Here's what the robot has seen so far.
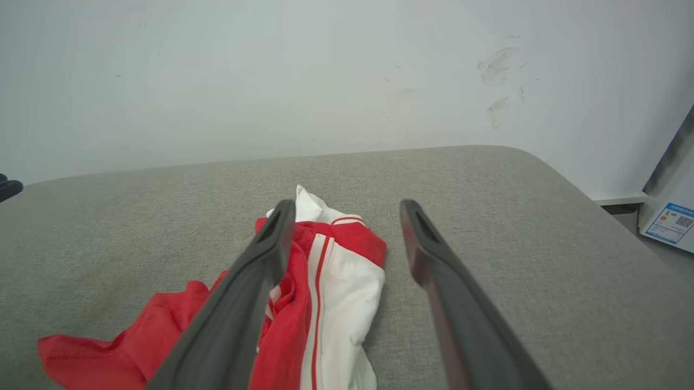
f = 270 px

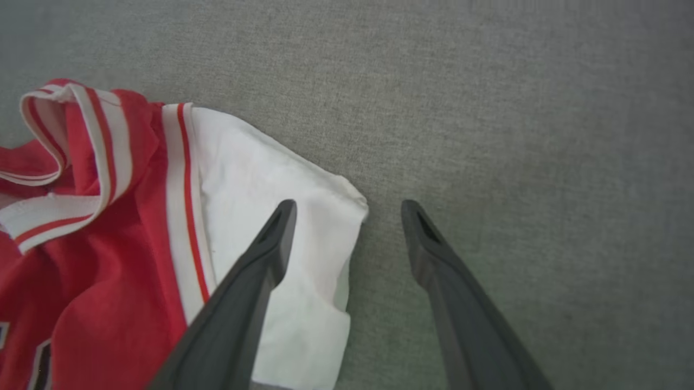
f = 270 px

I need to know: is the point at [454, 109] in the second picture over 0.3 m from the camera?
No
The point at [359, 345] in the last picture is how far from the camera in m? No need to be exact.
Its depth is about 0.13 m.
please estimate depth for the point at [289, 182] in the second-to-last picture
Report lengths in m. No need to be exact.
Around 0.41 m.
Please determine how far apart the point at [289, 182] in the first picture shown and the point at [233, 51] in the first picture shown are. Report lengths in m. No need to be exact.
Roughly 0.35 m.
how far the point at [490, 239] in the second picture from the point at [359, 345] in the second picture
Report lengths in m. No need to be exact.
approx 0.08 m
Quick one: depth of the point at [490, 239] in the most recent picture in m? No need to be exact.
Maybe 0.13 m.
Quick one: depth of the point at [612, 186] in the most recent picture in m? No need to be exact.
Roughly 0.13 m.
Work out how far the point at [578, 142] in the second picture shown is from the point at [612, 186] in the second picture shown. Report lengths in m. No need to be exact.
Best guess: 0.03 m.
